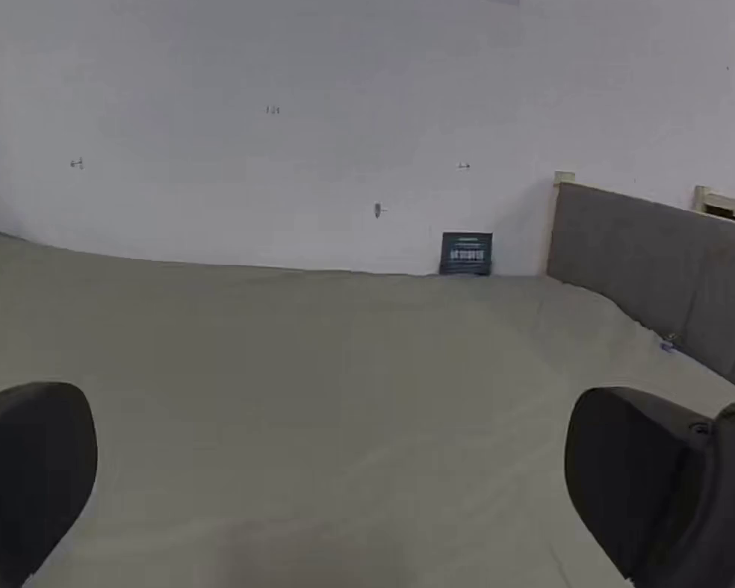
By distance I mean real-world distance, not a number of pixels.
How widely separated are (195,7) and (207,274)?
79.8cm

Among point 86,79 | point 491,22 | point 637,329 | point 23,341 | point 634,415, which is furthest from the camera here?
point 491,22

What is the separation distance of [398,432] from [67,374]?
0.512 meters

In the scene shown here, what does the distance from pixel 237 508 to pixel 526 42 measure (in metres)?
1.452

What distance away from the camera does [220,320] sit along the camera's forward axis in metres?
0.856

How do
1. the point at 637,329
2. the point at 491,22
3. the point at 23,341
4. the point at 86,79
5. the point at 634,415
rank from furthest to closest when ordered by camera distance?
the point at 491,22, the point at 86,79, the point at 637,329, the point at 23,341, the point at 634,415

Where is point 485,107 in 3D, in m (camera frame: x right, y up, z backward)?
(0.390, 0.577, -1.231)

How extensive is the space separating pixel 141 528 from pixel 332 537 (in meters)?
0.199

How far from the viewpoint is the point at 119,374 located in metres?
0.608

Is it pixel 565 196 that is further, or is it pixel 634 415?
pixel 565 196

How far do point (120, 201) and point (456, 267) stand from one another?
1.104 m

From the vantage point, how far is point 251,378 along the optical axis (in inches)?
26.76

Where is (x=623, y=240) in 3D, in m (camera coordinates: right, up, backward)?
(0.657, 0.102, -0.969)

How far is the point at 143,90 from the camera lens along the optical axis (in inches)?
41.18

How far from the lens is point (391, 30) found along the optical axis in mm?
1099

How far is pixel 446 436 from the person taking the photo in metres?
0.599

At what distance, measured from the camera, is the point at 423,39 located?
1123mm

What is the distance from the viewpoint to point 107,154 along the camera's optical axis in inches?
43.17

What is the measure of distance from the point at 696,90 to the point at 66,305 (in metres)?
2.319

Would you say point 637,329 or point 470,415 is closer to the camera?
point 470,415

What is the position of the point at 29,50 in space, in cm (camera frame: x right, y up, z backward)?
(-111.5, 72.1, -91.9)

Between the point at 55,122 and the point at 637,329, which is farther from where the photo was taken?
the point at 55,122

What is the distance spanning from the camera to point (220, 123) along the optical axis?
112.3 cm
